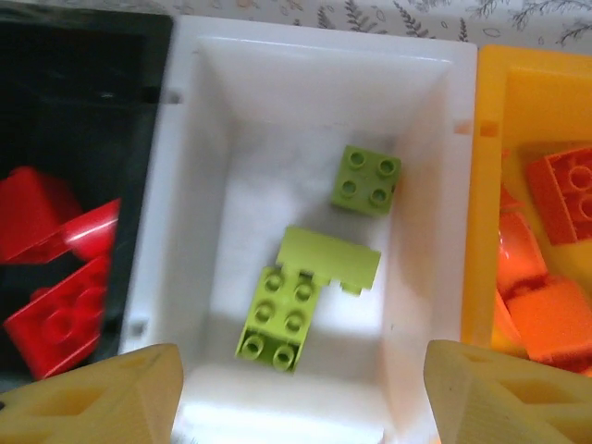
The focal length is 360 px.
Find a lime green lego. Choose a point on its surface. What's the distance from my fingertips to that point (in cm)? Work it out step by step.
Where the fingertips would meet: at (303, 359), depth: about 9.3 cm
Lime green lego: at (366, 179), depth: about 19.0 cm
Ahead = object depth - fingertip depth = 19.0 - 9.3 = 9.7 cm
Right of the fingertips: about 3.4 cm
Down from the fingertips: about -5.8 cm
Total distance = sqrt(ahead^2 + right^2 + down^2) = sqrt(9.7^2 + 3.4^2 + (-5.8)^2) = 11.8 cm
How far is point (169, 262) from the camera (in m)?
0.137
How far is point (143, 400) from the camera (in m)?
0.073
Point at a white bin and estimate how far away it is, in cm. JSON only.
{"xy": [274, 97], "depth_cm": 18.1}
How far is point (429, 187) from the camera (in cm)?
15.0
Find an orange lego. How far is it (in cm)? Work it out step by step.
Location: (560, 178)
Opposite edges: (559, 154), (559, 243)
Span in the image = 243 - 154 = 89 px
True span: about 4.8 cm
Depth = focal length * true span / span in the image = 360 * 4.8 / 89 = 19.4 cm
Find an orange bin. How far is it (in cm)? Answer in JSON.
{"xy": [533, 113], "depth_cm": 16.6}
